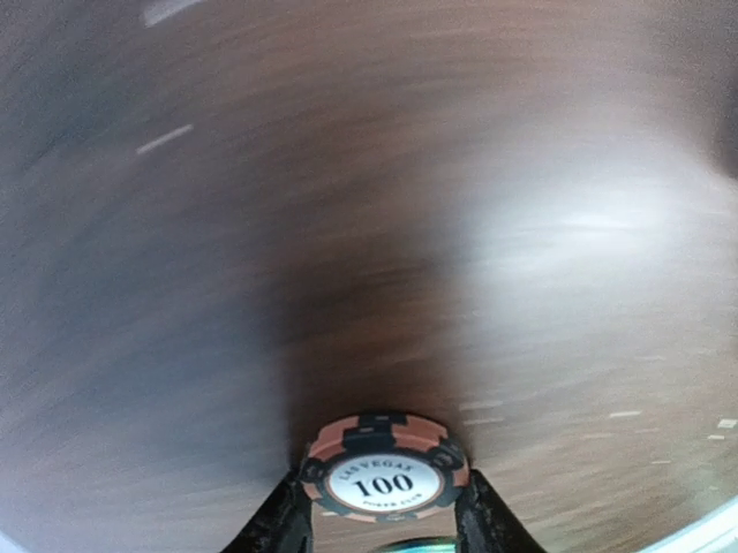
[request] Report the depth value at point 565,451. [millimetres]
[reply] About 91 millimetres from the camera.
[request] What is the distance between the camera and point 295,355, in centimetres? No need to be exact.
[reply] Its depth is about 7 centimetres.
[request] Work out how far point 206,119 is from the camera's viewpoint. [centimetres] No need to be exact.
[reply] About 5 centimetres.
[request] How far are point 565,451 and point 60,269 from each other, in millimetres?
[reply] ~128 millimetres
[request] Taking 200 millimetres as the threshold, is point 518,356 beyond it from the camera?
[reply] No
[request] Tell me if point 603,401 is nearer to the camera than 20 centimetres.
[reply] Yes
